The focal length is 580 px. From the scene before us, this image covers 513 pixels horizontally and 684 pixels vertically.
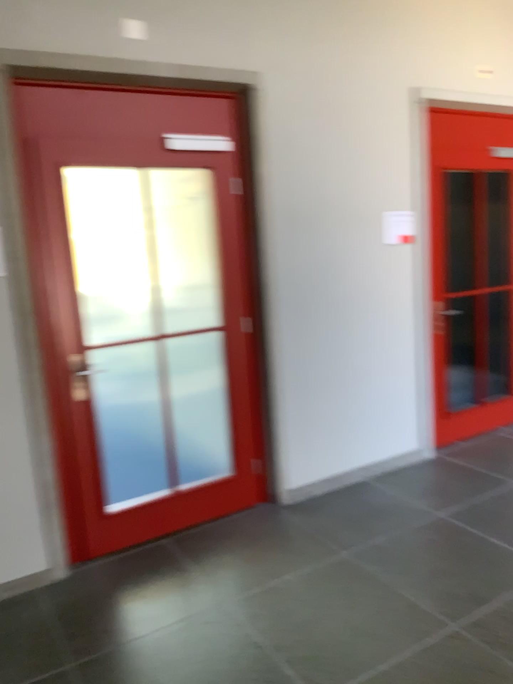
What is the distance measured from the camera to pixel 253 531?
3.15 metres

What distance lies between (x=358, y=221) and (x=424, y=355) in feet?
3.53

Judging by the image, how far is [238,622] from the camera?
7.91 feet

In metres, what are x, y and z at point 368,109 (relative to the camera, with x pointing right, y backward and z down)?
(0.70, -3.53, -1.38)

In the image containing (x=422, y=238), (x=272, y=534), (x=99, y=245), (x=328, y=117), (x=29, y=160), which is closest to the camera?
(x=29, y=160)

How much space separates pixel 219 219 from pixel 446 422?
7.52ft

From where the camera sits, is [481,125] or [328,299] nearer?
[328,299]

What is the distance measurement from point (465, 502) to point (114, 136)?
278cm

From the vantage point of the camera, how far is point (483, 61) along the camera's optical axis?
3979 millimetres

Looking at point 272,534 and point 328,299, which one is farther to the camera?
point 328,299

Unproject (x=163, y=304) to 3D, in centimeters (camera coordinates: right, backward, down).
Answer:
(-49, -307, -16)

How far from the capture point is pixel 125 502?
3057 millimetres

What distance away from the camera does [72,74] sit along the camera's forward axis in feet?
8.75

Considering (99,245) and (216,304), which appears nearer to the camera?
(99,245)

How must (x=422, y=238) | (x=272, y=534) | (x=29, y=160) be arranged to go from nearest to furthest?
(x=29, y=160), (x=272, y=534), (x=422, y=238)

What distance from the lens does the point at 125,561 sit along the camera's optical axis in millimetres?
2934

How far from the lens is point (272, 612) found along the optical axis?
2465 mm

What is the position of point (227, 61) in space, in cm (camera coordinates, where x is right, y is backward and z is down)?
(-15, -302, -143)

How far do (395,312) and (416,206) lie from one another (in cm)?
72

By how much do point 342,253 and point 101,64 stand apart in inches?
66.8

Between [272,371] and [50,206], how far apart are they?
4.88 feet

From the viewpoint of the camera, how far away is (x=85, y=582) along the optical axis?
2771 millimetres

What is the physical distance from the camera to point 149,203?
117 inches
